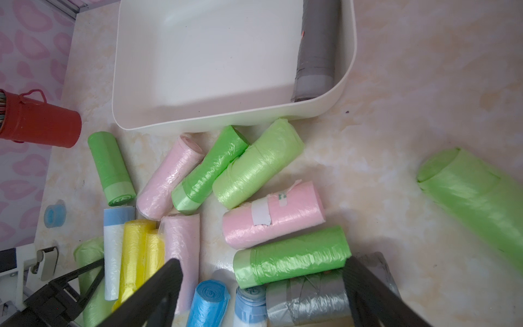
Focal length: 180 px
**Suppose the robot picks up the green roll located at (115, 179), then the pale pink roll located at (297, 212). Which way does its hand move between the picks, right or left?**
right

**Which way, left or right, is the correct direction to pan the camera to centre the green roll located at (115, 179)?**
left

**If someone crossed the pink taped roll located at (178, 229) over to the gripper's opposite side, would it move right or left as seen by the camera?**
right

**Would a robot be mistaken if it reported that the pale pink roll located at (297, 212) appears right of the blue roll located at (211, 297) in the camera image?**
no

